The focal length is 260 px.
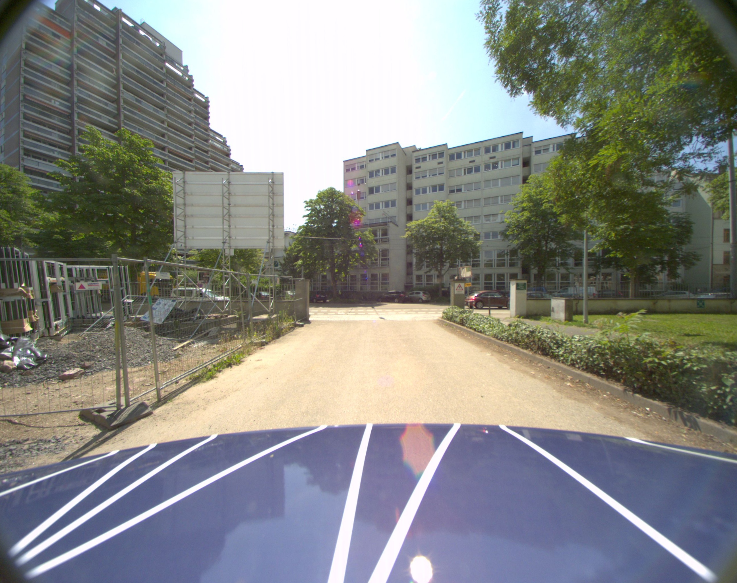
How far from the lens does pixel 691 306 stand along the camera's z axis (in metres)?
12.7

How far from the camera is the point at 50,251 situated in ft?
95.3

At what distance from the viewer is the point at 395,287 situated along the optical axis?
135ft

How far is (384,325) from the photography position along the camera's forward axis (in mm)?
11747

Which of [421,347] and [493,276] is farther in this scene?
[493,276]

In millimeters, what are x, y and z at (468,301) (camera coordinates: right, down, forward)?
(6444, 473, 16868)

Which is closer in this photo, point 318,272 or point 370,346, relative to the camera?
point 370,346

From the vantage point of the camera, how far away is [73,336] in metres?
9.47

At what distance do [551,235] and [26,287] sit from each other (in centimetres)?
4229

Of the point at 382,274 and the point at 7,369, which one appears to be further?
the point at 382,274

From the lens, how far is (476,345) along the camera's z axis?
7226mm

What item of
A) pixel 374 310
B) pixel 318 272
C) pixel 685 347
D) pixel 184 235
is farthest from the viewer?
pixel 318 272

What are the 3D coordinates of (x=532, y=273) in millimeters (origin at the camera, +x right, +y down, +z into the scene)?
(26647, -3331, 42537)

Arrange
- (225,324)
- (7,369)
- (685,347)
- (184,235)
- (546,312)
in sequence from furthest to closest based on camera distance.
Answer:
(546,312)
(184,235)
(225,324)
(685,347)
(7,369)

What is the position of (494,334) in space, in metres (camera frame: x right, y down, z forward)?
(3.52, 1.13, 7.30)

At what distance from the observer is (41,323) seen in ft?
24.9

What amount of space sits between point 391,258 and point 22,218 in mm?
35070

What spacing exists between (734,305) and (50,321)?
28.1m

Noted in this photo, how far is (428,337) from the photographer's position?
8.70 meters

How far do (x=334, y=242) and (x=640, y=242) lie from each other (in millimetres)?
25198

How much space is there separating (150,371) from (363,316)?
13599 millimetres

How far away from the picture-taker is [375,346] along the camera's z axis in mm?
7463

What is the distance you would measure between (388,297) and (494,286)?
781 inches
